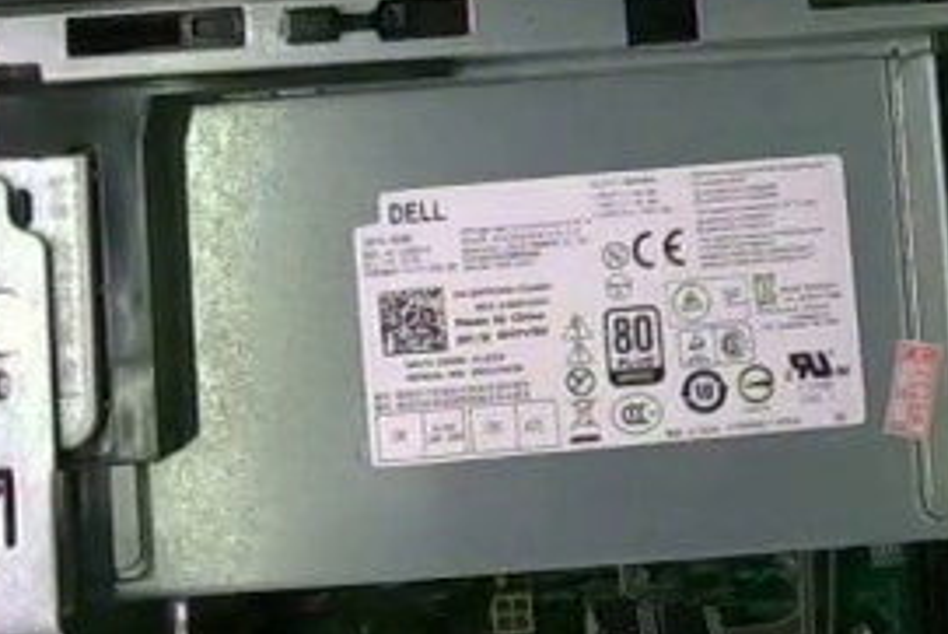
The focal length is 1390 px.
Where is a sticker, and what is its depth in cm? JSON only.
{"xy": [662, 306], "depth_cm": 21.6}
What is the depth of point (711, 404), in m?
0.216
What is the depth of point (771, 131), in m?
0.218
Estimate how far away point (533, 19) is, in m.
0.209
